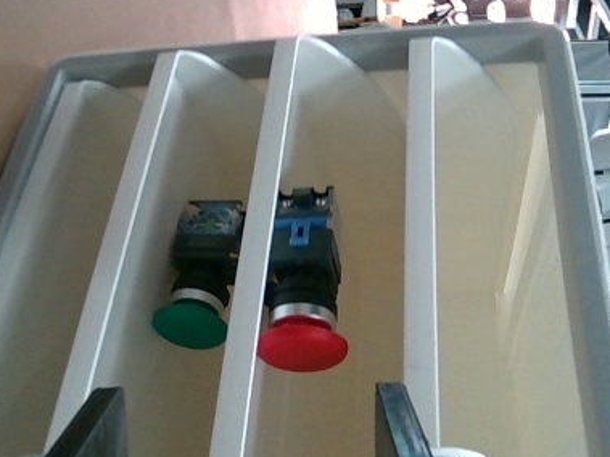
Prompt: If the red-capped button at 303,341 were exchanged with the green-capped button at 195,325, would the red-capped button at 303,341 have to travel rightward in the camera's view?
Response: no

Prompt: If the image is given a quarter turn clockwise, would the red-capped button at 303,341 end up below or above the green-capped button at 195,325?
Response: below

